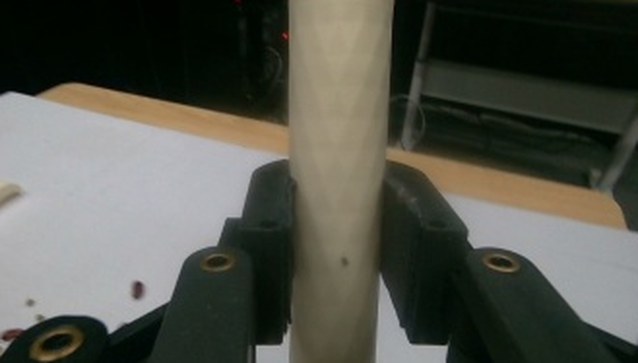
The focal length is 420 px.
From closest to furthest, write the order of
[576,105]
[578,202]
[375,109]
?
1. [375,109]
2. [578,202]
3. [576,105]

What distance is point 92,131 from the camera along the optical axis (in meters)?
0.51

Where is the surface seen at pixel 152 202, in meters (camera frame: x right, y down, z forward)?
(-0.162, 0.021, 0.403)

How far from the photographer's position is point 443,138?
1.80 metres

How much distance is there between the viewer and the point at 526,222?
40.2 cm

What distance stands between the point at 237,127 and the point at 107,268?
277 millimetres

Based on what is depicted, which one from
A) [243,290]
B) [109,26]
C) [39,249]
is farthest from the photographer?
[109,26]

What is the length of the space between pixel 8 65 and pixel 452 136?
5.224ft

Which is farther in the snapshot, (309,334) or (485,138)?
(485,138)

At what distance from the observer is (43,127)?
20.25 inches

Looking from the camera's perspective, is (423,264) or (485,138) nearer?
(423,264)

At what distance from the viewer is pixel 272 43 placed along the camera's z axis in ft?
6.10

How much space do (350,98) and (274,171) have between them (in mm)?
27

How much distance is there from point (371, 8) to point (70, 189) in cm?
42.2

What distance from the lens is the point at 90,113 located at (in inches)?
21.55

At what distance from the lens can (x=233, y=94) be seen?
1673mm

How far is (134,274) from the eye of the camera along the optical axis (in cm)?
32.8

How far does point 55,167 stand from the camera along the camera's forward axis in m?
0.44

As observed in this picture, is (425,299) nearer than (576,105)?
Yes

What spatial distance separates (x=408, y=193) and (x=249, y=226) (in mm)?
34

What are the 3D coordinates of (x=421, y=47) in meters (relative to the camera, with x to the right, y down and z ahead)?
(0.383, -0.502, 1.600)

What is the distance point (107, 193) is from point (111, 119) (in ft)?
0.55

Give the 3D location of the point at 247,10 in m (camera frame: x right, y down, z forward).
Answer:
(-0.290, -0.687, 1.687)
